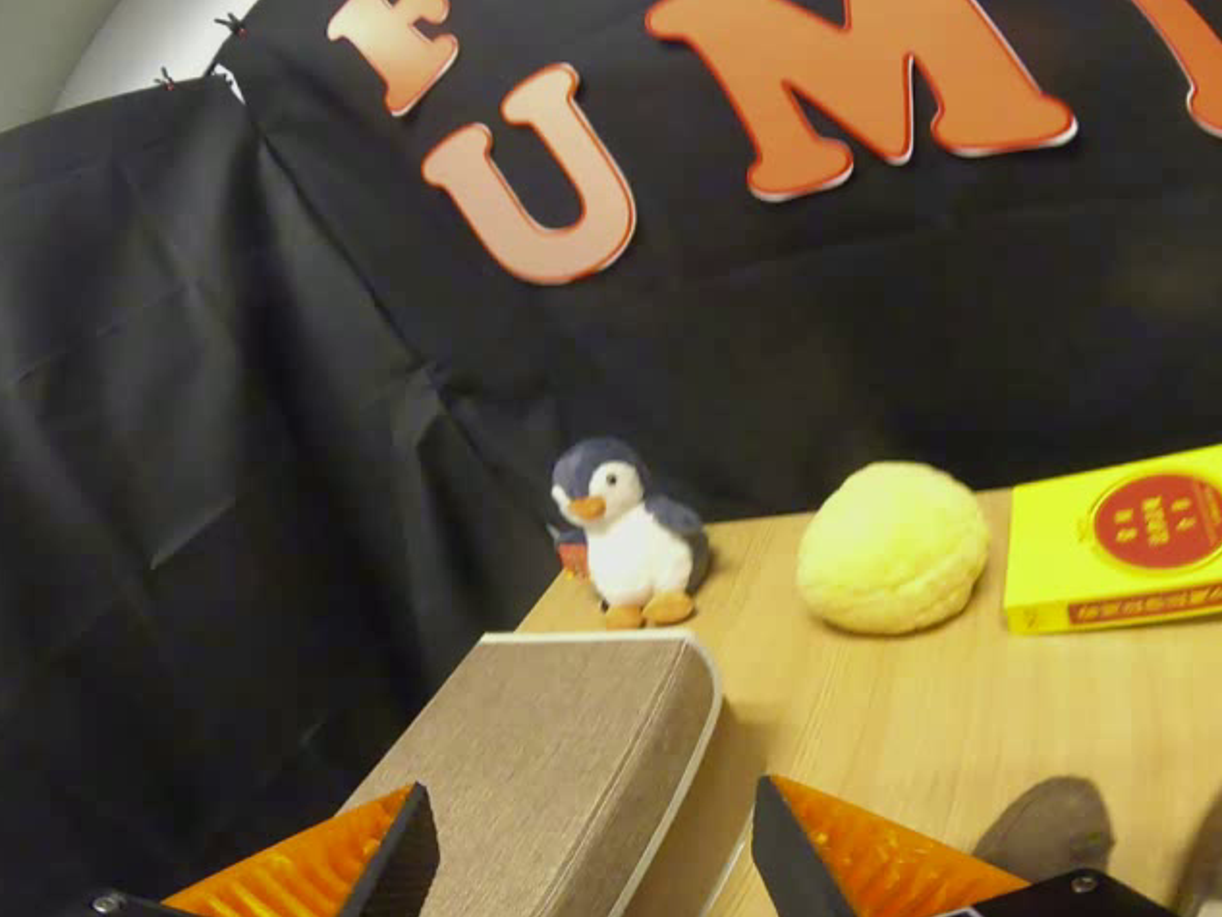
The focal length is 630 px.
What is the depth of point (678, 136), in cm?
56.0
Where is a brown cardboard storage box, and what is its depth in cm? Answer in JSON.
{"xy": [553, 742], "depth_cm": 34.3}
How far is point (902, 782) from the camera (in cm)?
38.1
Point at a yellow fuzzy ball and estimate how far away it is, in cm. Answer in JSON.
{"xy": [896, 533], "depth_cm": 46.0}
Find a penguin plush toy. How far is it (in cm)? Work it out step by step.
Pixel: (647, 549)
Endpoints: (581, 550), (688, 509)
Size in the image = sqrt((688 - 581)^2 + (550 - 509)^2) = 115 px
Actual size: about 12.3 cm
Depth = focal length * actual size / size in the image = 630 * 12.3 / 115 = 67.4 cm
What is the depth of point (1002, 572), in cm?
48.7
